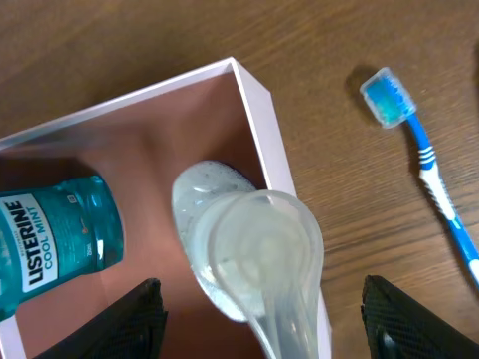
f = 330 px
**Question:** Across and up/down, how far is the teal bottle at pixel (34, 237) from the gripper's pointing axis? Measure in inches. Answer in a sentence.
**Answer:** Aligning the claw with the teal bottle at pixel (34, 237) in the end effector's frame takes 5.6 inches left and 1.8 inches down.

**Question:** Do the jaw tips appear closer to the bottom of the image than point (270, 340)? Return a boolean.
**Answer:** False.

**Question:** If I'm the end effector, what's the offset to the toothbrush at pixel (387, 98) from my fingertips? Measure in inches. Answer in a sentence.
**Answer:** Head 3.2 inches right, 1.1 inches up and 5.7 inches forward.

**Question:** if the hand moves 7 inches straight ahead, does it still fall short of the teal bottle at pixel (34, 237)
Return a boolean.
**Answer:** False

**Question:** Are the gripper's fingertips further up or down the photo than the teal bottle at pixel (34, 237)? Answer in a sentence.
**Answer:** The gripper's fingertips are further down in the photo.

